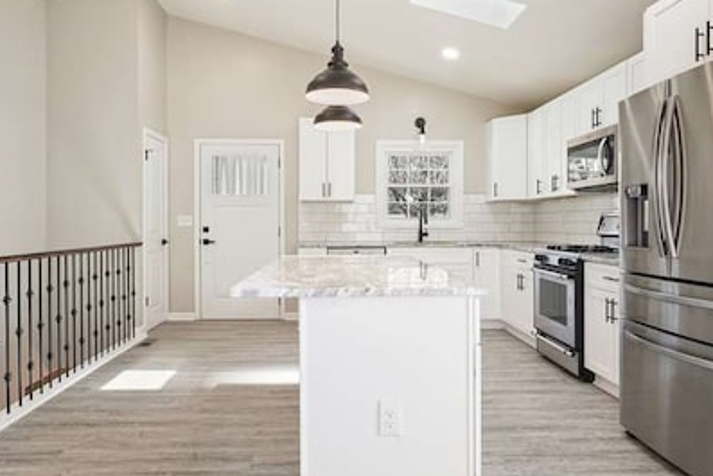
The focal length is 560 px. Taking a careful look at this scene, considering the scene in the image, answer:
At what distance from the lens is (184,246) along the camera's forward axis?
20.9ft

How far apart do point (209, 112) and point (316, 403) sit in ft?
16.4

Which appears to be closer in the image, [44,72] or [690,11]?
[690,11]

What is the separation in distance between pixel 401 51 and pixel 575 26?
74.8 inches

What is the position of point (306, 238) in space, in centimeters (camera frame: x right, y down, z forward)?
(-59, -1, 646)

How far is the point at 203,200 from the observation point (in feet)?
21.0

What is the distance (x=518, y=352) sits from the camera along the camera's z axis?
4.92 meters

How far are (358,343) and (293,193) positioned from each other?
14.9 ft

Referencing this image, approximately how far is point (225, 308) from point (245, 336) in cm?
96

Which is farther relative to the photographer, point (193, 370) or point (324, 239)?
point (324, 239)

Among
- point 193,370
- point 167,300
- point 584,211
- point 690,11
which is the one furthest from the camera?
point 167,300

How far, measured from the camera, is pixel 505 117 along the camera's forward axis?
6.20 meters

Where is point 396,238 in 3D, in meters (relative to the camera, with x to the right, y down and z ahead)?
(0.45, -0.01, 6.51)

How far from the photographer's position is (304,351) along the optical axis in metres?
2.06

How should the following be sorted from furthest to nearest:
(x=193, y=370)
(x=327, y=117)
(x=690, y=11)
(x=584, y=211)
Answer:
(x=584, y=211) > (x=193, y=370) > (x=327, y=117) > (x=690, y=11)

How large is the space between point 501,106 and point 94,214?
4.62 m

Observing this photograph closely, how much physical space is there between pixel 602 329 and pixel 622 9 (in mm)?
2173

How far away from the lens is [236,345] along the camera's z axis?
204 inches

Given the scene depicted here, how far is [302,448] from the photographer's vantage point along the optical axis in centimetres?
210

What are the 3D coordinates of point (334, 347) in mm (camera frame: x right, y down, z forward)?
(-81, 401, 2070)

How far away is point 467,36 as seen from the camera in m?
4.86

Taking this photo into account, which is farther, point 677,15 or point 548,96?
point 548,96

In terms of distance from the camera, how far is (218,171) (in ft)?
21.1
